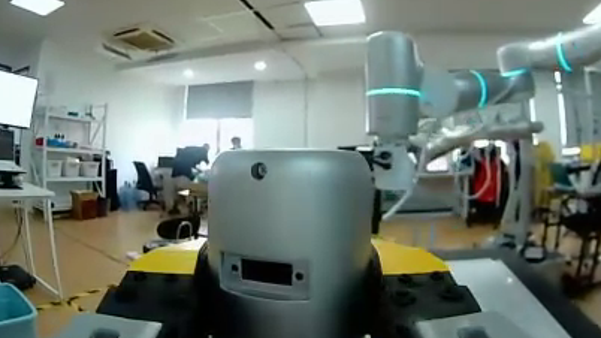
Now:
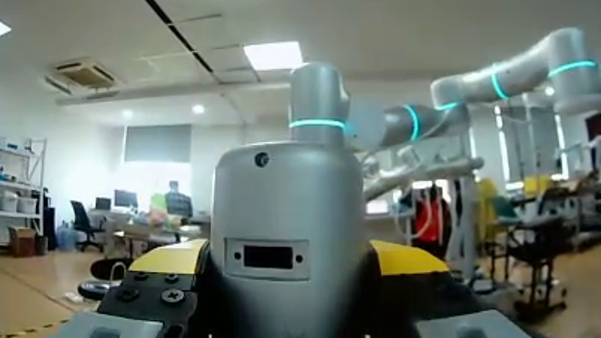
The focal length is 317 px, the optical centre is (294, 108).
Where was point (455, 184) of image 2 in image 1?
[514, 145]
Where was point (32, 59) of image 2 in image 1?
[88, 28]
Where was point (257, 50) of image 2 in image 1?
[319, 6]
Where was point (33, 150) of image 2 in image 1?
[94, 115]
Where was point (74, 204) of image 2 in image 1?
[136, 164]
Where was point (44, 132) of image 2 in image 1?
[104, 97]
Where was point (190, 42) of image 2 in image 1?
[250, 1]
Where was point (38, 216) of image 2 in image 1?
[100, 178]
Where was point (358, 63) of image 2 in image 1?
[426, 18]
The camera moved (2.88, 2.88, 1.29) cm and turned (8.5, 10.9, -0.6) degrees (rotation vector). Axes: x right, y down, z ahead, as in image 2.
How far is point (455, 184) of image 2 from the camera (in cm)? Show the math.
Match in image 1: (514, 145)
Lens distortion: too large to triangulate
Depth by eye ~ 214.0 cm
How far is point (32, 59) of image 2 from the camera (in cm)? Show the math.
Match in image 1: (88, 28)
Lens distortion: too large to triangulate
Depth by eye ~ 305.6 cm
